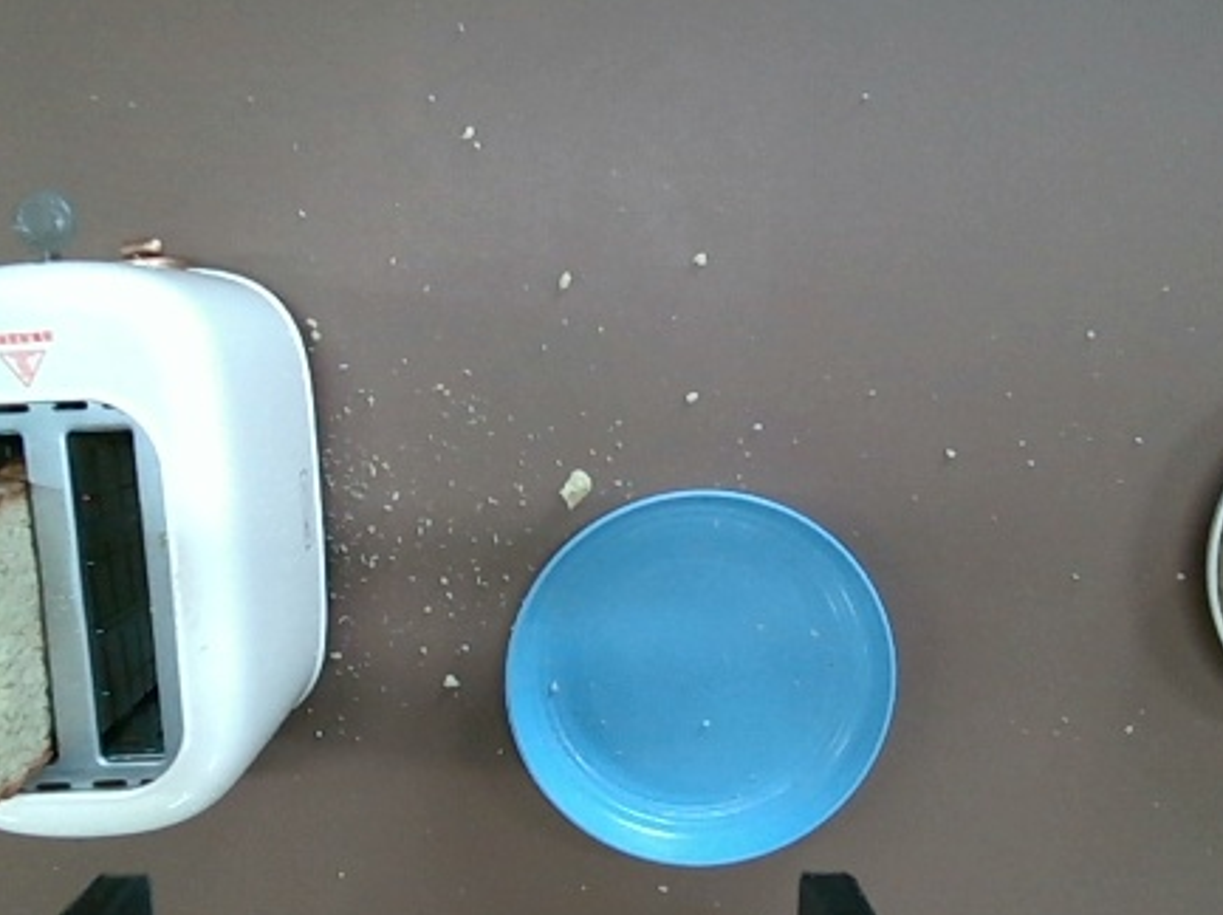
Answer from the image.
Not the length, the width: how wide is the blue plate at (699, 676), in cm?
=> 20.0 cm
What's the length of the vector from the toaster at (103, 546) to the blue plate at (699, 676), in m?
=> 0.301 m
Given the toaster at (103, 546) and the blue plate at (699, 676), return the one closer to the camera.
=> The toaster
